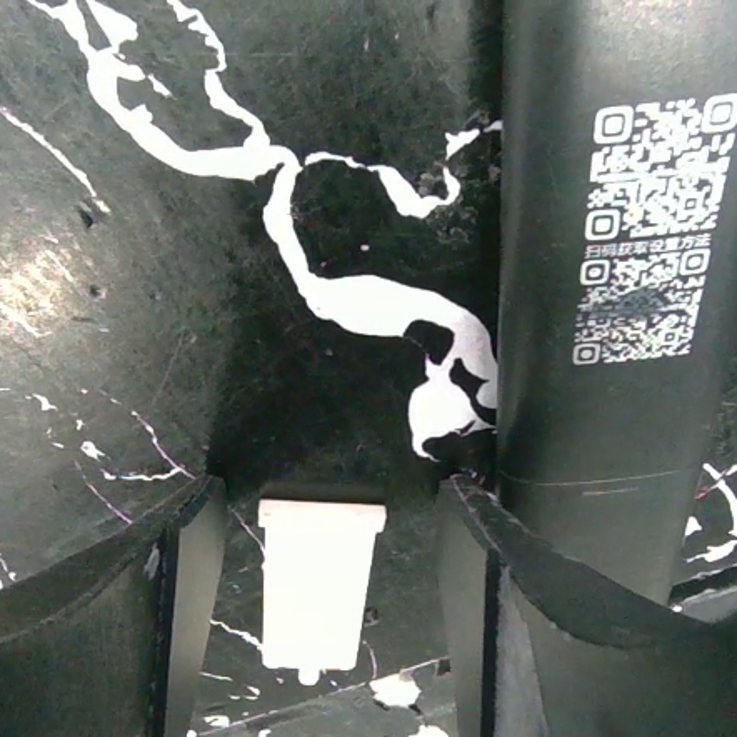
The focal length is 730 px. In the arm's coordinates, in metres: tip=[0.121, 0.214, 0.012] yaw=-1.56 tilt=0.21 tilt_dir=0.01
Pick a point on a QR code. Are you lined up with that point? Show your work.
QR code: at (661, 159)
Going straight down, the gripper lands at: (327, 482)
Gap right in the picture ≈ 0.047 m
Gap up in the picture ≈ 0.072 m
Picture right, in the arm's axes = (cos(yaw), sin(yaw)) = (cos(-1.56), sin(-1.56)) = (0.011, -1.000)
Picture up, in the arm's axes = (-sin(yaw), cos(yaw)) = (1.000, 0.011)
Move = gap right * picture right + gap up * picture up = 0.047 * (0.011, -1.000) + 0.072 * (1.000, 0.011) = (0.073, -0.046) m
New position = tip + move = (0.121, 0.214) + (0.073, -0.046) = (0.194, 0.168) m
Length of the move = sqrt(0.073^2 + (-0.046)^2) = 0.086 m
Lined up (within 0.02 m)? 0.086 >= 0.02, so no
